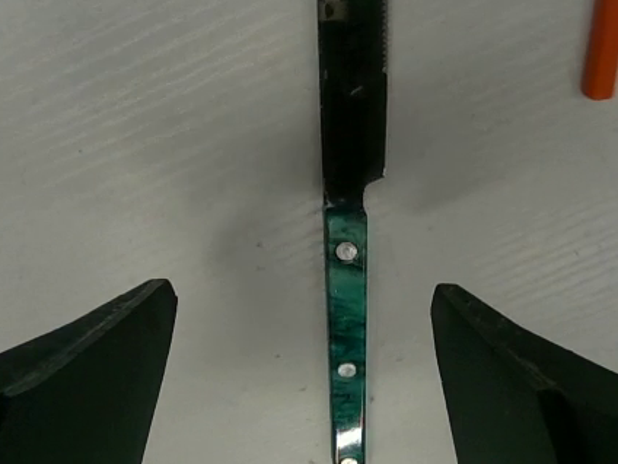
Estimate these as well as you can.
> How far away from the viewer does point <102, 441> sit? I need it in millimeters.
Approximately 108 mm.
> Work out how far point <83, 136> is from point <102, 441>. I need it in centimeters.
The distance is about 8.2 cm.
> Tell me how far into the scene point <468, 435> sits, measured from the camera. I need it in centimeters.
Estimated at 11.5 cm.
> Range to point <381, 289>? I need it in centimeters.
About 18.0 cm.
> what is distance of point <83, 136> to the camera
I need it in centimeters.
It's roughly 15.3 cm from the lens.
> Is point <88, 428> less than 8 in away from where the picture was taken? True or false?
true
